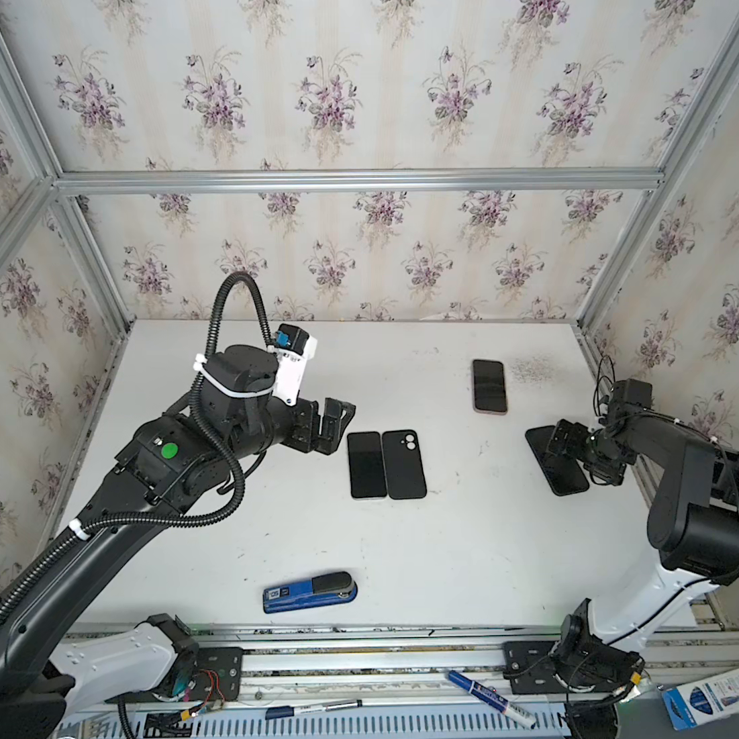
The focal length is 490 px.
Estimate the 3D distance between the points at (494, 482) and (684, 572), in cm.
44.4
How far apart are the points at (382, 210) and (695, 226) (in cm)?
61.0
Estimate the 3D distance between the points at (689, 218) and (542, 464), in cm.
55.5
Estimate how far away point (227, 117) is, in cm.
94.5
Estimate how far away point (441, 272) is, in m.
1.202
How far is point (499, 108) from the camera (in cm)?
92.3
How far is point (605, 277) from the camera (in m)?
1.181
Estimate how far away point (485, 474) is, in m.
0.977
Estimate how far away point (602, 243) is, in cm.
113.0
